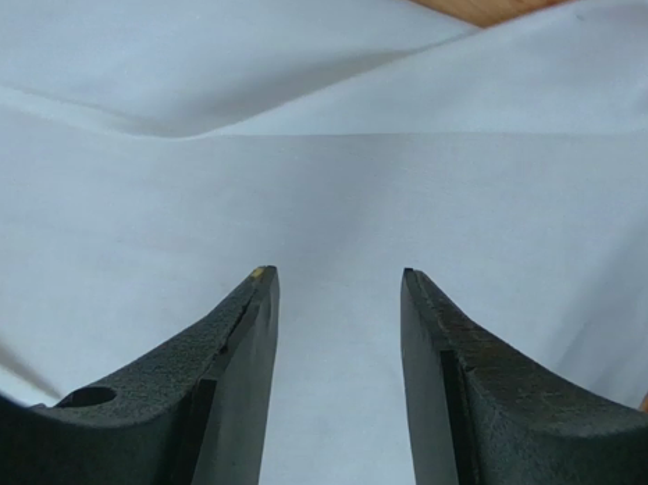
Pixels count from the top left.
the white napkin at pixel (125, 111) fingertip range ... 14.4 centimeters
